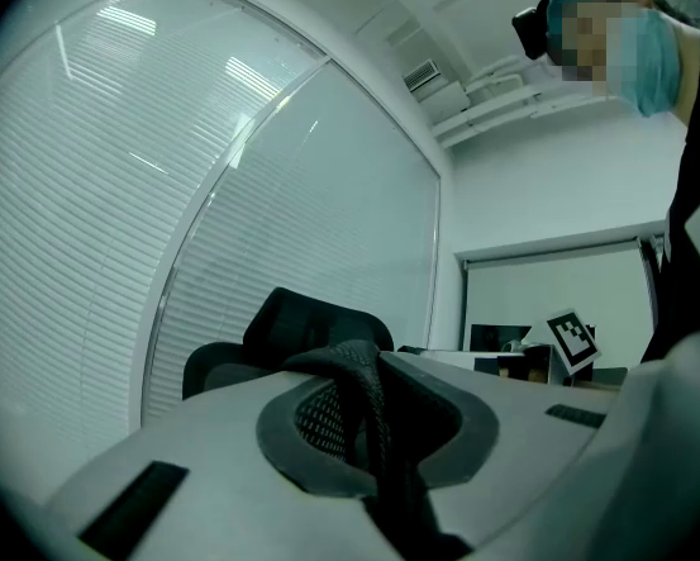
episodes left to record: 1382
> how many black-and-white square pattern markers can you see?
One
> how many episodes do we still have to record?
1382 episodes
> Let me know the depth of the spot at pixel (325, 328). Answer in inches.
18.7in.
> So how far away from us is the black woven strap at (374, 427) in this picture? Answer in inches.
It's roughly 3.7in from the lens.
> Range to the spot at pixel (300, 250)? Answer in inches.
23.2in or so.
> From the camera, how far is the spot at pixel (276, 245)? Answer in inches.
Its depth is about 21.3in.
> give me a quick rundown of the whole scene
A wide-angle indoor view, with a pale surface and black mesh material in the foreground and a tall glass partition with horizontal blinds on the left. A person in dark clothing and a face mask is at the upper right, their face pixelated. Further back there's a cluttered surface with a tilted black-and-white marker, in front of a pale panel.
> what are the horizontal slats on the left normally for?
Blocking light and giving privacy
